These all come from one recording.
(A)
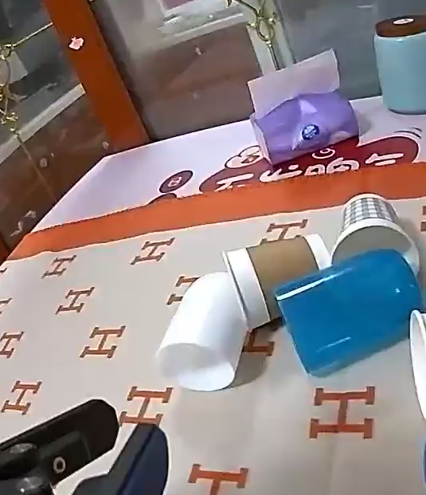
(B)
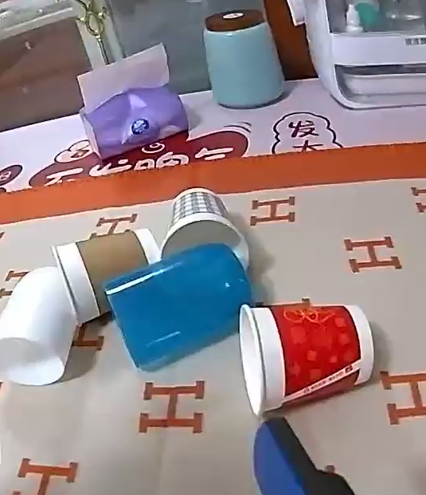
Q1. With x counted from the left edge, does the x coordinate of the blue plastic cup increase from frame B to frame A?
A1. yes

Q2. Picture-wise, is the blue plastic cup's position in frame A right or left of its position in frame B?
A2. right

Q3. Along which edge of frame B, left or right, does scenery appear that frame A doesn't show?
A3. right

